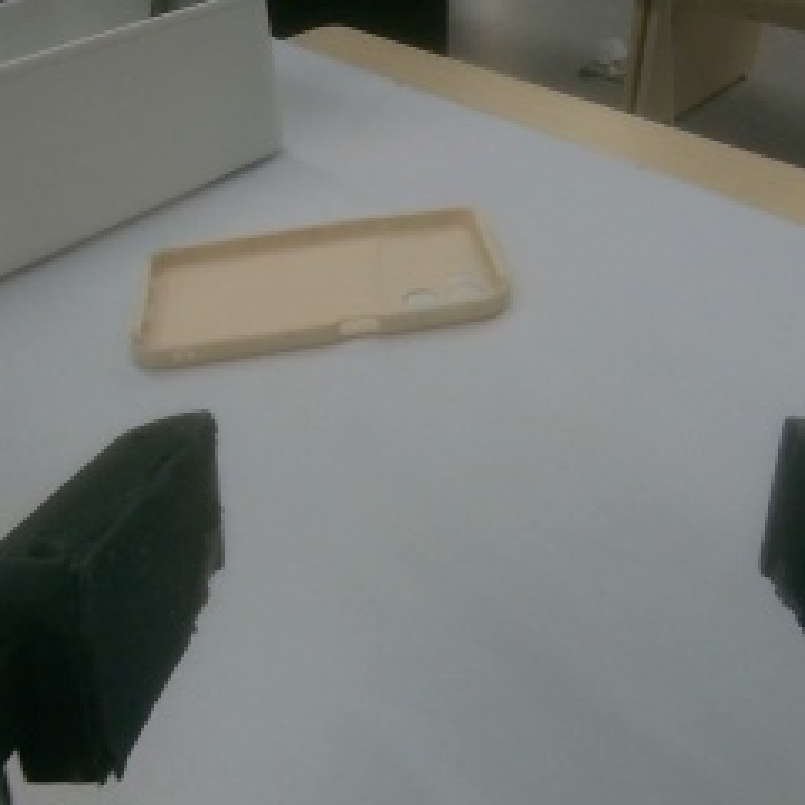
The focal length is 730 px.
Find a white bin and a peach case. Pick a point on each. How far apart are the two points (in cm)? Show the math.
White bin: pixel (1, 152), depth ≈ 33.4 cm
Peach case: pixel (320, 286), depth ≈ 34.6 cm
Gap across the image ≈ 15.8 cm
Depth gap = 34.6 - 33.4 = 1.2 cm
Straight-line distance = sqrt(gap across the image^2 + depth gap^2) = sqrt(15.8^2 + 1.2^2) = 15.8 cm
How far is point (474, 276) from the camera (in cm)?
34.6
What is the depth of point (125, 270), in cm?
36.8
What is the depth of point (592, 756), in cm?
19.2
